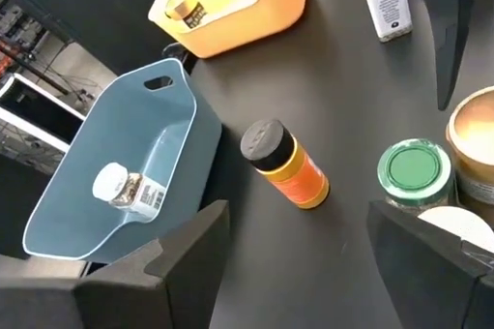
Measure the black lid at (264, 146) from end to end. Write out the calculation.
Physical span ≈ 4.2 cm
Edge pixels: (250, 161), (285, 127)
Apparent span = √((285 - 250)² + (161 - 127)²) = 49 px
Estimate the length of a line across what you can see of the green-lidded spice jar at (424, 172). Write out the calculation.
Physical span ≈ 4.3 cm
Edge pixels: (382, 186), (451, 164)
Apparent span = √((451 - 382)² + (186 - 164)²) = 72 px
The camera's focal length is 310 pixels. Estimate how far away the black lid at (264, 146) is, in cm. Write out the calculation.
Distance = focal length × physical span / apparent span = 310 × 4.2 / 49 = 26.6 cm
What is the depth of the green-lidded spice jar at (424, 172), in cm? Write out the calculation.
Distance = focal length × physical span / apparent span = 310 × 4.3 / 72 = 18.5 cm
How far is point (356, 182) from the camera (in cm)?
33.6
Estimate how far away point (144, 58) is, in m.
1.754
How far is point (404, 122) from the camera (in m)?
0.343
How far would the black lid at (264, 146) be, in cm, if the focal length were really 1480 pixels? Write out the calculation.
Distance = focal length × physical span / apparent span = 1480 × 4.2 / 49 = 126.9 cm
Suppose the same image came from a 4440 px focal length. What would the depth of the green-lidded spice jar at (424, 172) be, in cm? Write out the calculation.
Distance = focal length × physical span / apparent span = 4440 × 4.3 / 72 = 265.2 cm
